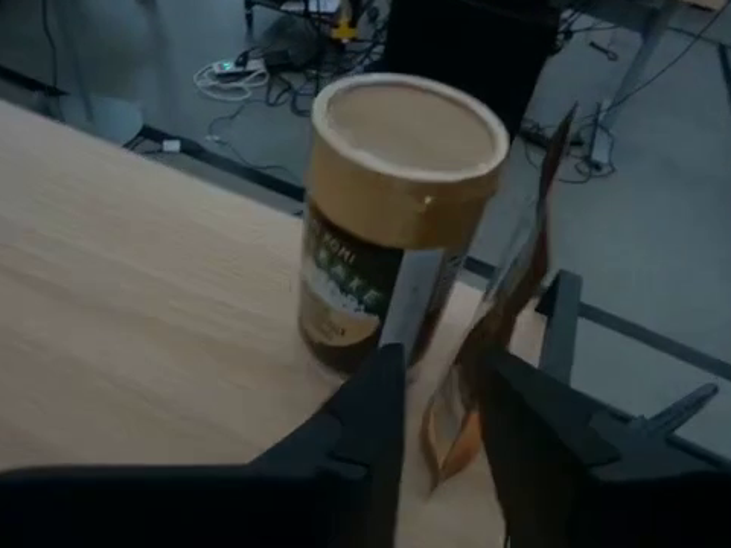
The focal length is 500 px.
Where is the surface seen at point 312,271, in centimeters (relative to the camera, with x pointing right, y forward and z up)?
(-1.8, 17.0, 0.1)

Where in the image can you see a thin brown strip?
(501, 297)

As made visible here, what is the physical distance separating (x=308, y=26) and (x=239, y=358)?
9.016 ft

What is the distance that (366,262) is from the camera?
0.493 feet

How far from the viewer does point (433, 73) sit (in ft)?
6.21

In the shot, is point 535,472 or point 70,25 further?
point 70,25

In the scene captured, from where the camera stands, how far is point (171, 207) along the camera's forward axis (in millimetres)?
266

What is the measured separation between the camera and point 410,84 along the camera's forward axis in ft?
0.53

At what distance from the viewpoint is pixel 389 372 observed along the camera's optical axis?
0.284 ft

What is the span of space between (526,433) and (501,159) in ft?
0.28

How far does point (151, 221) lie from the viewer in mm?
257

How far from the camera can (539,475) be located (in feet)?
0.23

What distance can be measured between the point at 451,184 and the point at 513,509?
80 millimetres

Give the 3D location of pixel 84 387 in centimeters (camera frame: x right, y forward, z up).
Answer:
(-10.6, 19.1, -4.3)

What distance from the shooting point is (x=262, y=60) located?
229.4 cm

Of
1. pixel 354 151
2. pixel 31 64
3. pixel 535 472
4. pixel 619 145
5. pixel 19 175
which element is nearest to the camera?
pixel 535 472

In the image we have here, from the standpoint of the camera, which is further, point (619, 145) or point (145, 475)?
point (619, 145)

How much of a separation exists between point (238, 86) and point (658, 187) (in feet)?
6.25
